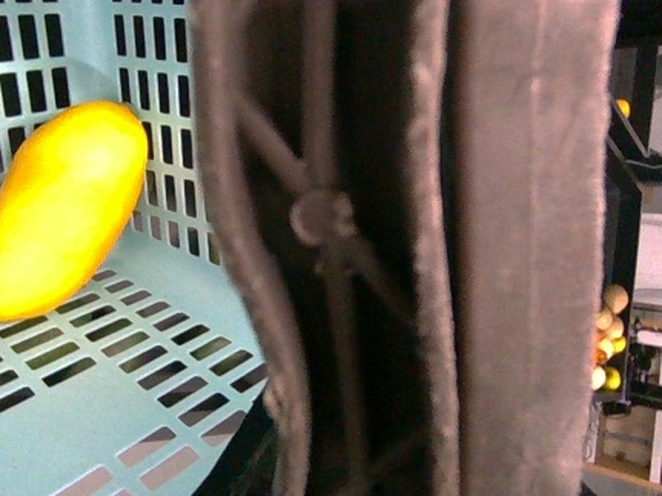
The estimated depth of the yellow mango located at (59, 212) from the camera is 0.283 m.
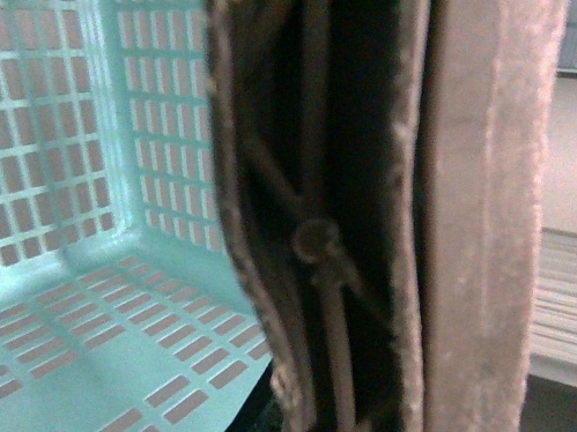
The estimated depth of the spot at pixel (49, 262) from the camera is 0.320 m.
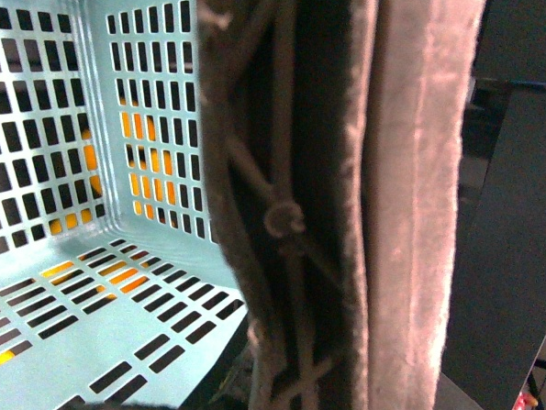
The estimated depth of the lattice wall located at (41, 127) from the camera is 0.281 m.
